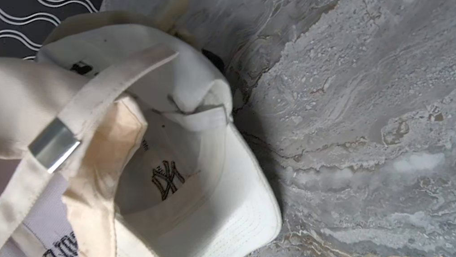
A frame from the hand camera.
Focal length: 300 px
Q1. What width must the gripper clear to close on the grey metal buckle at column 52, row 146?
A1. 2.2 centimeters.

